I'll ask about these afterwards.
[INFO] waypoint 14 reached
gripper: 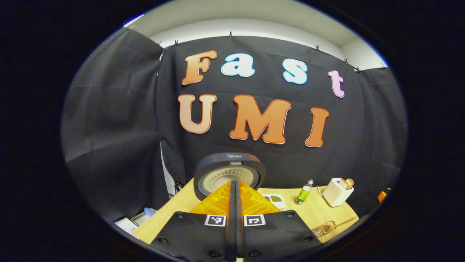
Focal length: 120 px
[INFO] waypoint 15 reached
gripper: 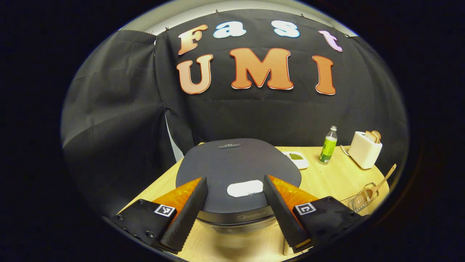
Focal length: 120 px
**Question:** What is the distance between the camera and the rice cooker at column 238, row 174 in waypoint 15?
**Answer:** I'd estimate 183 mm.

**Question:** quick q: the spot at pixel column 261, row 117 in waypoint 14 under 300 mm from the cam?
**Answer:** no

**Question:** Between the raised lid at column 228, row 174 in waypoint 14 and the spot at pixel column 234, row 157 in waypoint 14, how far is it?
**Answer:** I get 80 mm.

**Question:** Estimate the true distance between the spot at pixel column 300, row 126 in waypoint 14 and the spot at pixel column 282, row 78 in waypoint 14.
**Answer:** Around 391 mm, point to point.

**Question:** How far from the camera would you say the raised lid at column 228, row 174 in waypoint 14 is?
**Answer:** About 319 mm.

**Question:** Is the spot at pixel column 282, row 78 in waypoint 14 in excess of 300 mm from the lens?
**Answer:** yes

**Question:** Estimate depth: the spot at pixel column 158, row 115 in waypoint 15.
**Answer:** 828 mm from the camera.

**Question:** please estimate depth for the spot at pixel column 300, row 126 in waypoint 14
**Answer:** The depth is 679 mm.

